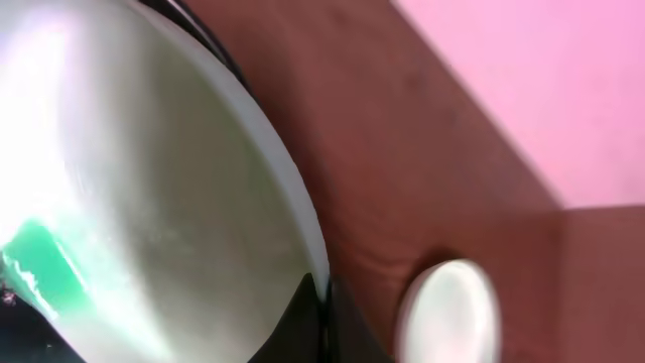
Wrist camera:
More than 6 centimetres between the camera and the point at (145,224)? Answer yes or no.
yes

Relative to the point at (524,336), how far back does the point at (533,164) sit?
8 centimetres

Depth of the point at (477,177) from the viewer?
51 centimetres

Is the distance from the camera to the point at (302,73) smaller than the distance from the camera to the point at (142,33)? Answer yes or no.
no

Please estimate how far the point at (524,336) lies from the point at (145,224).
62 centimetres

I want to know how far the point at (583,63) is from the camera.
42 centimetres

Could you work out the distance between the point at (583,63) and the point at (142,33)?
51 centimetres

